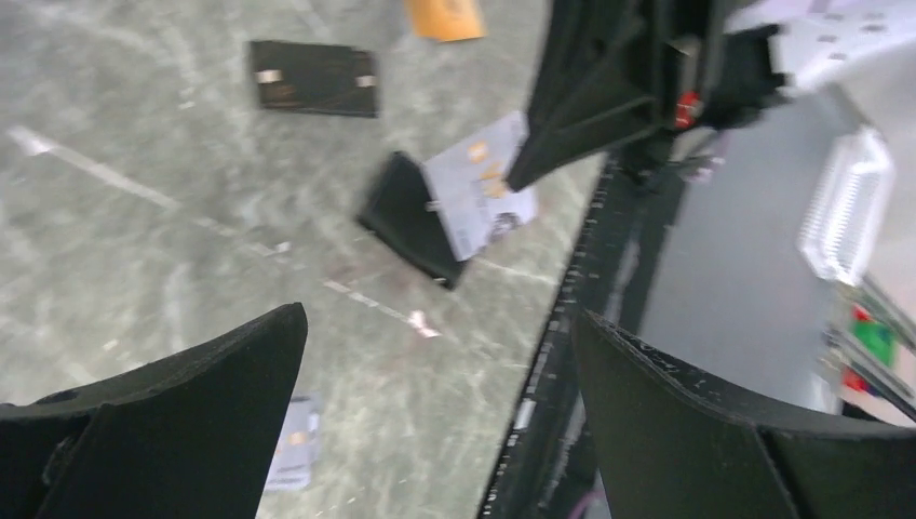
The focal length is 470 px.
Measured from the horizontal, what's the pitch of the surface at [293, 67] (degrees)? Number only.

2

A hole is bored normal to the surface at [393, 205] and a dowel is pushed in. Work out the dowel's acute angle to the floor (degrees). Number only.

89

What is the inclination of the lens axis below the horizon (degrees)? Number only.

62

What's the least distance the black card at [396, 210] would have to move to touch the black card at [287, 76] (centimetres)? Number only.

4

